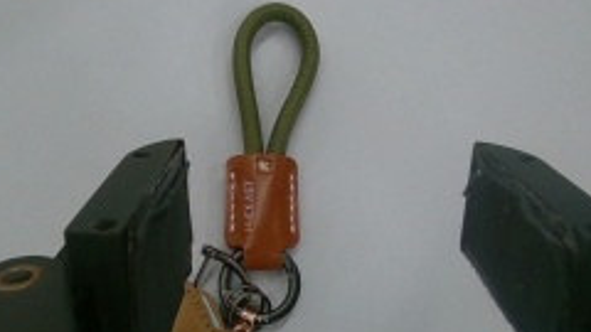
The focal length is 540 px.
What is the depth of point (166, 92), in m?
0.199
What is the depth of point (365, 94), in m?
0.214
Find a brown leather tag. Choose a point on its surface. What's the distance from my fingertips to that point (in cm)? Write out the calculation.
Where the fingertips would meet: at (319, 166), depth: about 10.8 cm
Brown leather tag: at (262, 173), depth: about 18.6 cm
Forward = object depth - fingertip depth = 18.6 - 10.8 = 7.8 cm
Right of the fingertips: about -1.6 cm
Down from the fingertips: about -0.1 cm
Straight-line distance = sqrt(forward^2 + right^2 + down^2) = sqrt(7.8^2 + (-1.6)^2 + (-0.1)^2) = 8.0 cm
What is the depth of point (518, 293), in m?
0.090
